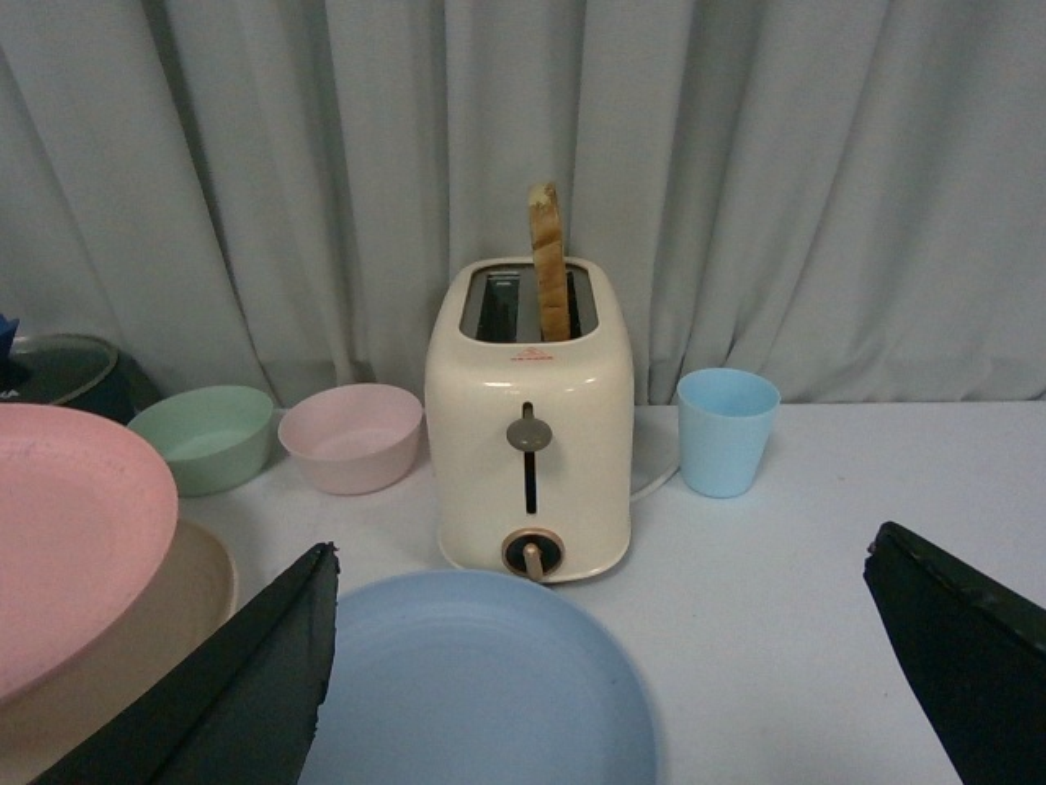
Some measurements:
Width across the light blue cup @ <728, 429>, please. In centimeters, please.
6.6 cm.

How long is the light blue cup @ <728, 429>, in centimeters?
10.2 cm.

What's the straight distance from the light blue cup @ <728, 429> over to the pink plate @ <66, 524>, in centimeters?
42.0 cm.

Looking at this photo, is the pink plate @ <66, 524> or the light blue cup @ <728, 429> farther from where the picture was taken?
The light blue cup.

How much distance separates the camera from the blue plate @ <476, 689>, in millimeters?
363 mm.

